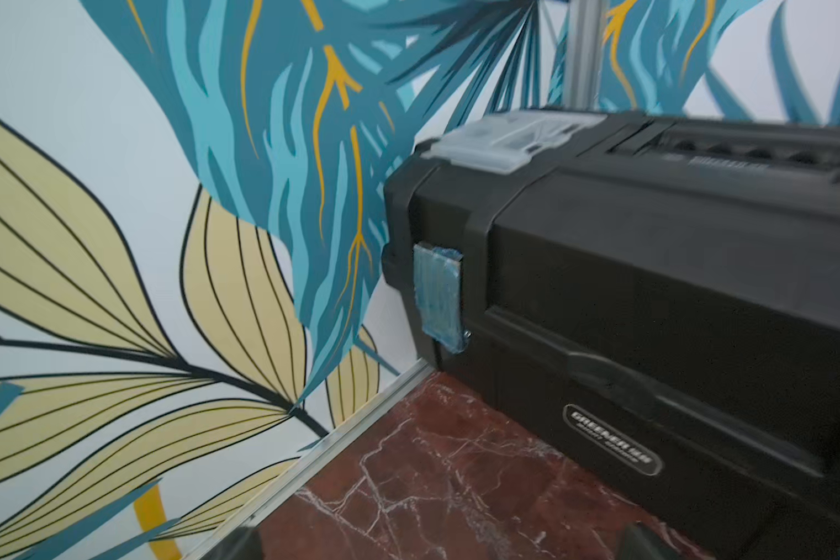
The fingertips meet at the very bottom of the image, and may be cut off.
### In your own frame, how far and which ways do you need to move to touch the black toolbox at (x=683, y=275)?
0.102m to the right, 0.038m up and 0.084m forward

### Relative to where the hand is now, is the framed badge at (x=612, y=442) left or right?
right

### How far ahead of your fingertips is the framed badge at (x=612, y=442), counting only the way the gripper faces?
0.112m

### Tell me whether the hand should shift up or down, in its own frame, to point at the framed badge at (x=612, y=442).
down

